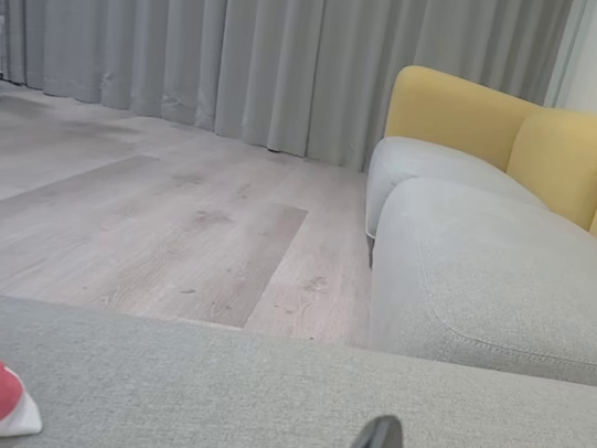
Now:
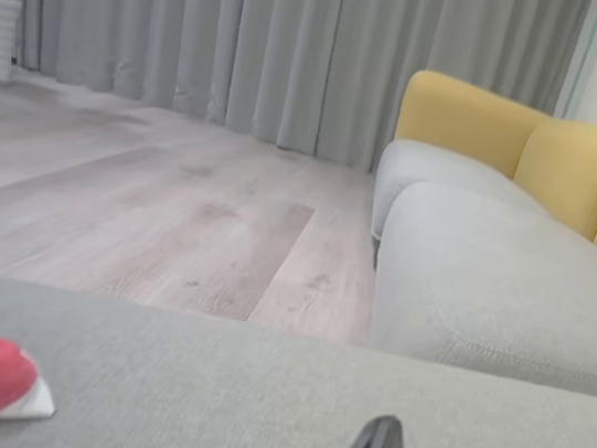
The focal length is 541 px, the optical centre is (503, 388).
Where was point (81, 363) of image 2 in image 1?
[69, 377]
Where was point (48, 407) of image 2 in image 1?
[35, 424]
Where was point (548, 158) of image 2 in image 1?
[540, 148]
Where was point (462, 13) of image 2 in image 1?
[447, 6]
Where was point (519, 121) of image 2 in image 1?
[509, 113]
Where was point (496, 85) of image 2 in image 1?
[484, 78]
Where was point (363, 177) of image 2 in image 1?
[355, 176]
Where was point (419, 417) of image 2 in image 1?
[418, 416]
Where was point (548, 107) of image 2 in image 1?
[538, 97]
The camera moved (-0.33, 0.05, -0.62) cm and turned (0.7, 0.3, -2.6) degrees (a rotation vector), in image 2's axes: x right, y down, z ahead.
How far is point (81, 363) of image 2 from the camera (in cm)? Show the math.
Same point in image 1: (69, 377)
Lens distortion: too large to triangulate
Depth ≈ 27.4 cm
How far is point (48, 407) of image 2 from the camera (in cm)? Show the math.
Same point in image 1: (35, 424)
Lens distortion: too large to triangulate
Depth ≈ 23.0 cm
